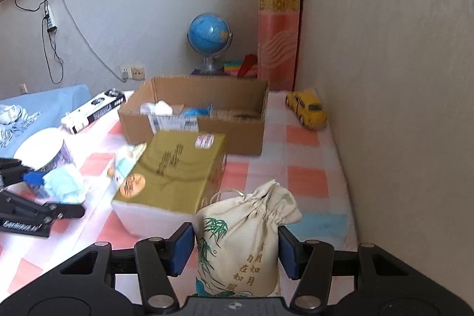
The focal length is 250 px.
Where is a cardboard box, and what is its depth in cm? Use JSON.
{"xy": [173, 180], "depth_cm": 25.1}
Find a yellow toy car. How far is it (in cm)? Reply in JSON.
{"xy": [306, 104], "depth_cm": 42.6}
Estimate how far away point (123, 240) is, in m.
0.27
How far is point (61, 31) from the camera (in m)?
1.12
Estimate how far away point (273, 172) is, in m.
0.34
